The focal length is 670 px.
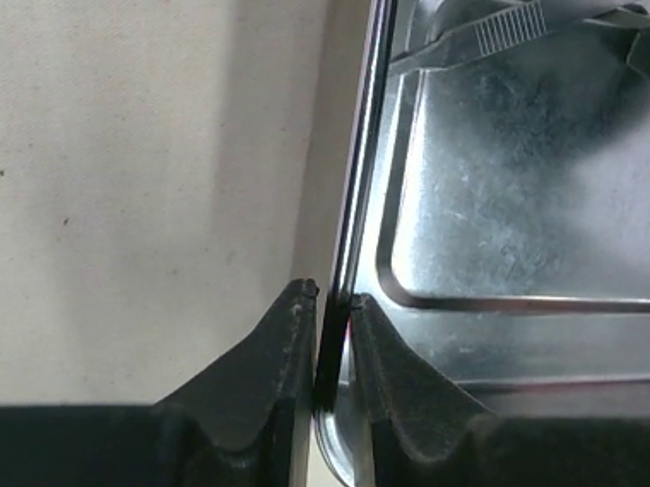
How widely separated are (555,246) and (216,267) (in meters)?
0.10

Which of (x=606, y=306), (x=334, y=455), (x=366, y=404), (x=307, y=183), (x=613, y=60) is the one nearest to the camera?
(x=366, y=404)

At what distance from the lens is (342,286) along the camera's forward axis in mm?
141

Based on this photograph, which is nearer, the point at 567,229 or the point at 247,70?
the point at 247,70

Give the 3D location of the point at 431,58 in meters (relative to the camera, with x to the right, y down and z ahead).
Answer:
(0.029, -0.049, 0.177)

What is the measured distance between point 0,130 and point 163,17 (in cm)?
4.3

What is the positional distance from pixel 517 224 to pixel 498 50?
0.05 meters

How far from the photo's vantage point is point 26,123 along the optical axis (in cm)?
14.4

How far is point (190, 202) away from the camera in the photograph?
162 mm

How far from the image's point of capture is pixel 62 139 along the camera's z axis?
0.485 ft

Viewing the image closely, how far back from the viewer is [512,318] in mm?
205

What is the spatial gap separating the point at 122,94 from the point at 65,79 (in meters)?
0.01

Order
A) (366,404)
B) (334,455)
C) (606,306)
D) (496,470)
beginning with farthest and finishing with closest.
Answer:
(606,306) → (334,455) → (366,404) → (496,470)

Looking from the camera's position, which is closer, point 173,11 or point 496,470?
point 496,470

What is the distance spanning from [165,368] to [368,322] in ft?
0.23

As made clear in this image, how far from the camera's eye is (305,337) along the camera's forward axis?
113mm

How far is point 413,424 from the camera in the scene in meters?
0.08

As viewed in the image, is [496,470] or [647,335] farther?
[647,335]

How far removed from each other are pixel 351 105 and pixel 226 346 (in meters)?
0.07

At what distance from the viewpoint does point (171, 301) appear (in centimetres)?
16.6

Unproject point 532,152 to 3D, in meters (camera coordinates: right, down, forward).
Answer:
(0.061, -0.027, 0.194)

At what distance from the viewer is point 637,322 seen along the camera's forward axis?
22.3 centimetres

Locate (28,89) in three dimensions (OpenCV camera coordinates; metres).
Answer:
(-0.064, -0.033, 0.143)
